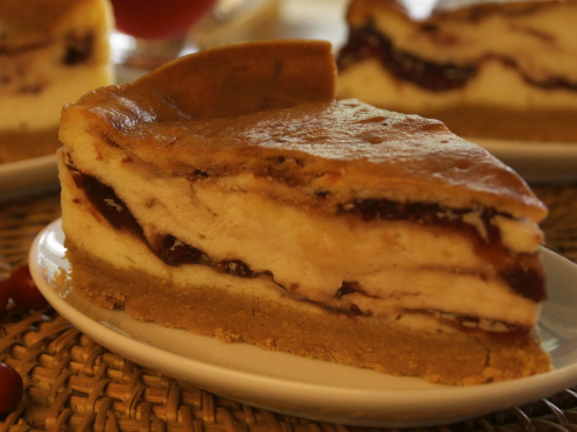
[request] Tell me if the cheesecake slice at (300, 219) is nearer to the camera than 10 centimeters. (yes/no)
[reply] No
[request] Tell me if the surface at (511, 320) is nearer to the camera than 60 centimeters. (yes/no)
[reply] Yes
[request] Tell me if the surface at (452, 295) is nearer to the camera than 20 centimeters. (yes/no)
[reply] No
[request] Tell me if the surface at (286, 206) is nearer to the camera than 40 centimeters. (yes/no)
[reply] Yes
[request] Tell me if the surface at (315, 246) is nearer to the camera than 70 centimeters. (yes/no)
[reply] Yes
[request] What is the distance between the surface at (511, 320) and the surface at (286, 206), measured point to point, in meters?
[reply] 0.06 meters
